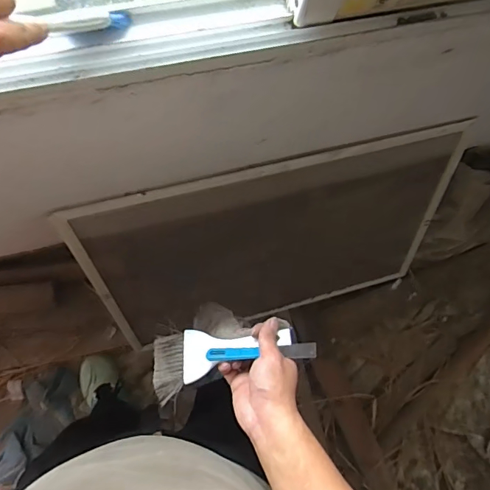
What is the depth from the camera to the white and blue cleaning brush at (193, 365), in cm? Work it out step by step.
Edge pixels: (153, 389), (288, 324)
True size across the view ≈ 19.2 cm
Size in the image = √((288 − 153)² + (389 − 324)²) = 150 px
Focal length ≈ 440 px
Distance from the camera = focal length × true size ÷ size in the image = 440 × 19.2 ÷ 150 = 56.3 cm
